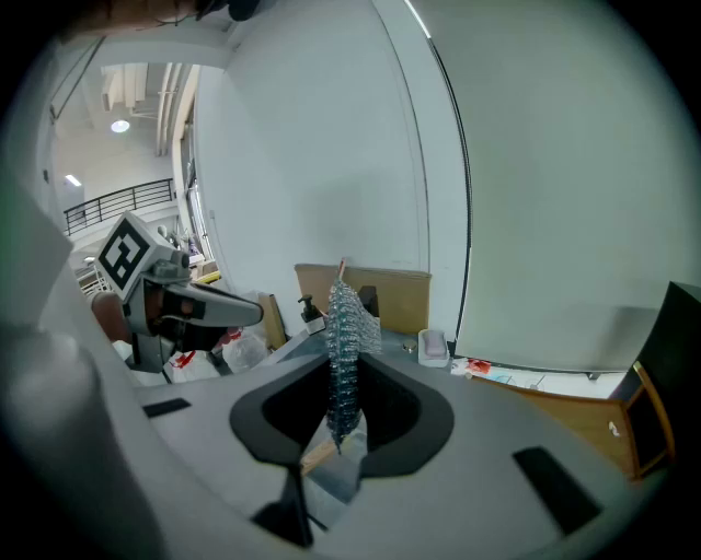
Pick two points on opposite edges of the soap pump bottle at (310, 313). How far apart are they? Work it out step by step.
Actual span ≈ 14.3 cm
Edge pixels: (303, 295), (318, 332)
Span in pixels = √((318 - 303)² + (332 - 295)²) = 40 px
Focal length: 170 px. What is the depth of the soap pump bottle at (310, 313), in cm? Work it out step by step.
Distance from the camera = focal length · actual span / span in pixels = 170 · 14.3 / 40 = 60.8 cm
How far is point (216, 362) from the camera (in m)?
0.907
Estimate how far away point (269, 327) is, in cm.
120.2
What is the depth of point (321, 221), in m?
0.621
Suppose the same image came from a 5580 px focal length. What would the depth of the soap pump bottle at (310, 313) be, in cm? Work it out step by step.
Distance from the camera = focal length · actual span / span in pixels = 5580 · 14.3 / 40 = 1994.8 cm
